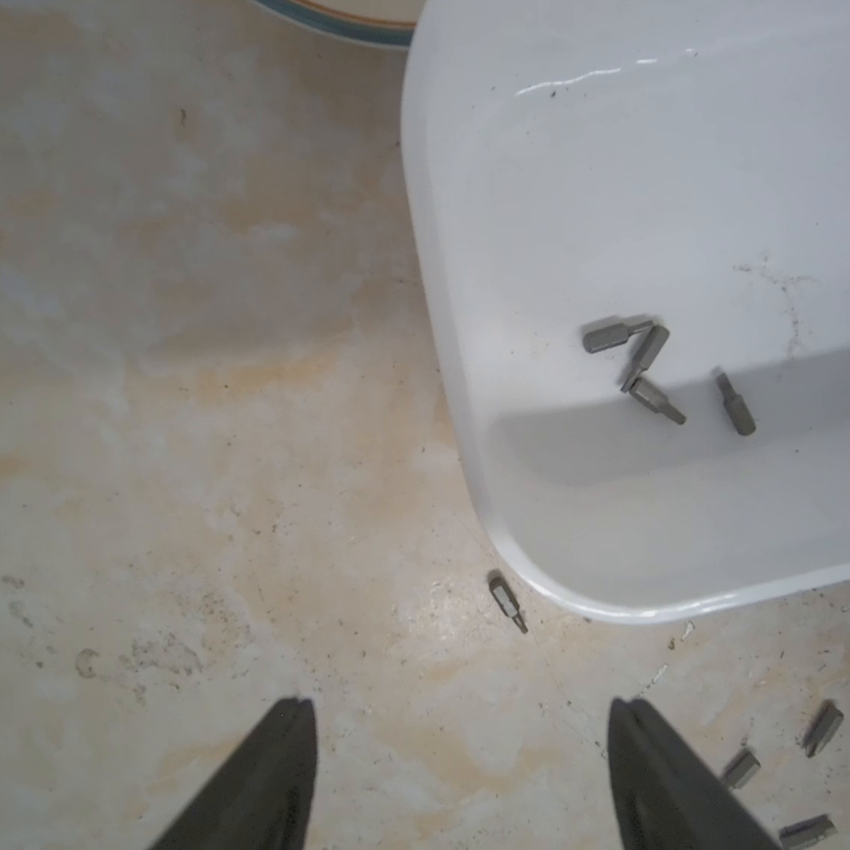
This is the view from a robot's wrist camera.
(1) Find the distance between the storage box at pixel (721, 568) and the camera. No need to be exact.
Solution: 0.15 m
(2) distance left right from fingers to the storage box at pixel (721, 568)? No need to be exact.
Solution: 0.08 m to the right
